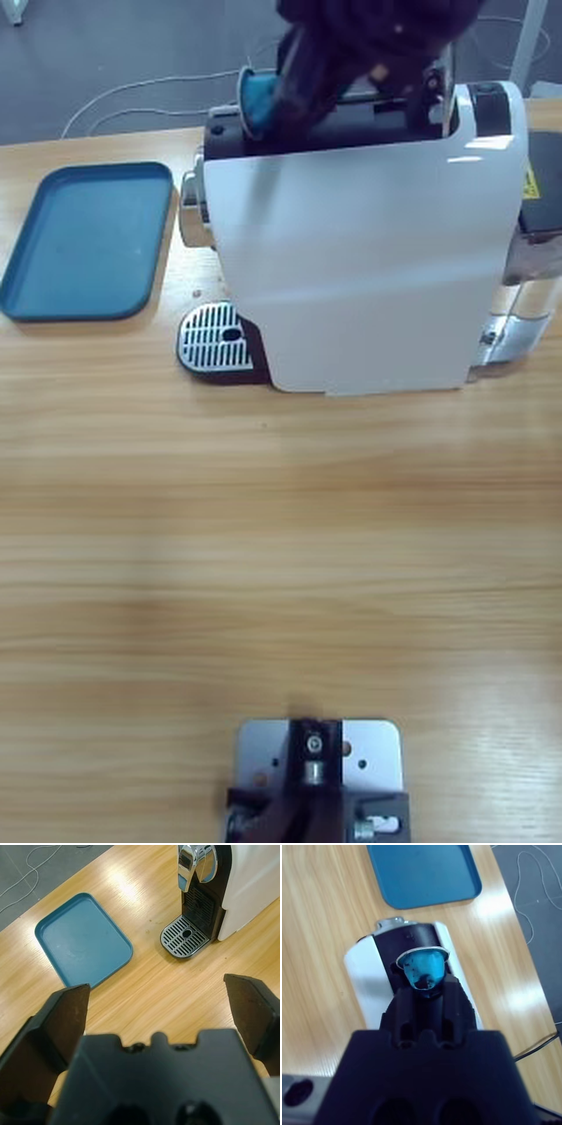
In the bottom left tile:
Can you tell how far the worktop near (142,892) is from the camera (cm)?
43.7 cm
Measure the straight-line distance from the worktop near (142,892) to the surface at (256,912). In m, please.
0.260 m
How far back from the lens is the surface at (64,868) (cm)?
173.0 cm
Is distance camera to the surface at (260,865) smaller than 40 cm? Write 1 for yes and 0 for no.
1
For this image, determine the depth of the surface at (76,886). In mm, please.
494 mm
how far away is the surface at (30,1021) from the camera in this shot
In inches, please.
3.1 in
